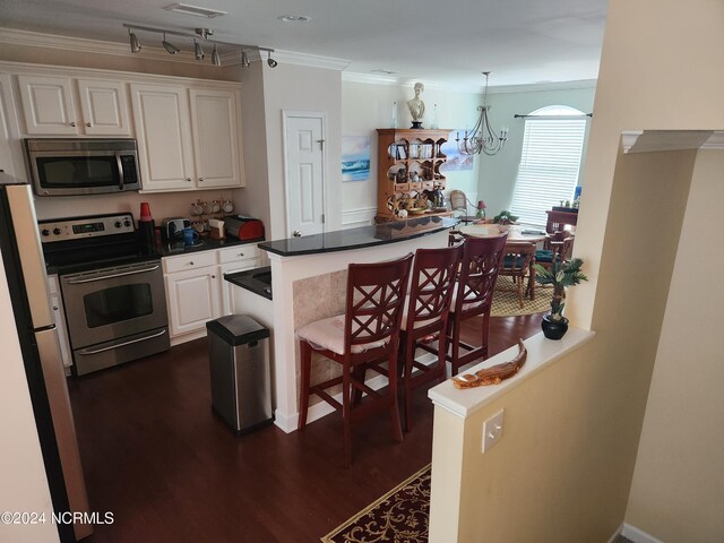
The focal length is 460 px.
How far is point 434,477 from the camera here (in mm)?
1406

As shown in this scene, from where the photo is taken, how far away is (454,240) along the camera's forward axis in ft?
17.7

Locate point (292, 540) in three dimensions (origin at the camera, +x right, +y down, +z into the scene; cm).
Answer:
(-32, 124, 213)

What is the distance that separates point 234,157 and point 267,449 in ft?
9.56

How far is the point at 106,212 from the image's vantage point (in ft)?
13.5

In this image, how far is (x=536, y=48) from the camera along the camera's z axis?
13.1 feet

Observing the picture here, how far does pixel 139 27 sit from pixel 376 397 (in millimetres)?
2678

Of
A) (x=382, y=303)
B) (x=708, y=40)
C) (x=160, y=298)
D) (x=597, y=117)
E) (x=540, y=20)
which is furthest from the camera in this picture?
(x=160, y=298)

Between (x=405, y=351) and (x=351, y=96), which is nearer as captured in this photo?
(x=405, y=351)

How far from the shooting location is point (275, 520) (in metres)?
2.24

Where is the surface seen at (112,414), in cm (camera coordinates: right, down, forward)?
(-170, 97, 313)

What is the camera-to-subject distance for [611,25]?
1.60 metres

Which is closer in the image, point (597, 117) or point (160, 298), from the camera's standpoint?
point (597, 117)

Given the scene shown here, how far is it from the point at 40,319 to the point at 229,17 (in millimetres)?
2190

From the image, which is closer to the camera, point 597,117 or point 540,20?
point 597,117

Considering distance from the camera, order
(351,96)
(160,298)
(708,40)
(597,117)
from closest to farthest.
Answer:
(708,40)
(597,117)
(160,298)
(351,96)

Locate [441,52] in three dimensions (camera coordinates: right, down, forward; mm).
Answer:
(724, -1986, 4180)

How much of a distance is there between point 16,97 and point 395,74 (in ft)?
12.8

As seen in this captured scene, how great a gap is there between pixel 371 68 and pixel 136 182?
2.82 m

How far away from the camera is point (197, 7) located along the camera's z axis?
272 centimetres

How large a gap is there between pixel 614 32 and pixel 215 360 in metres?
2.67

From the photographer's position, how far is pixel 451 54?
430cm

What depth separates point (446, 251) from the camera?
2.76 m
